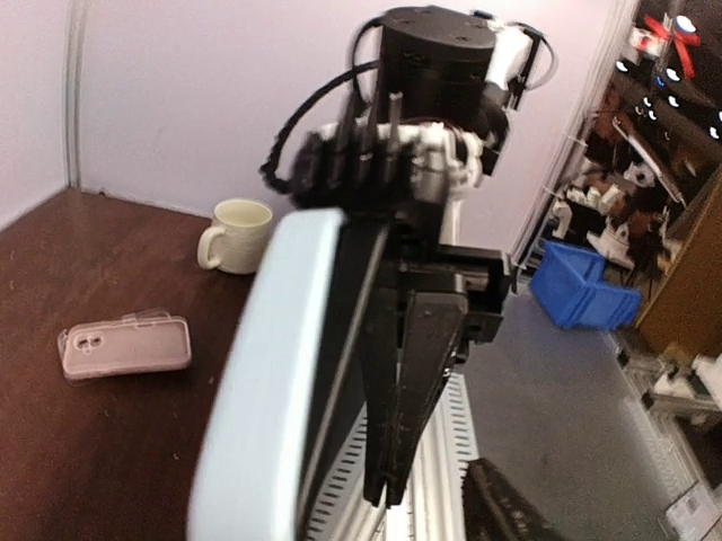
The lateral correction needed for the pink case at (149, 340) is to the left.
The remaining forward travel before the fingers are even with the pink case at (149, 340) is 0.26 m.
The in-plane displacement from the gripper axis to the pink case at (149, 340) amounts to 0.26 m left and 0.14 m down.
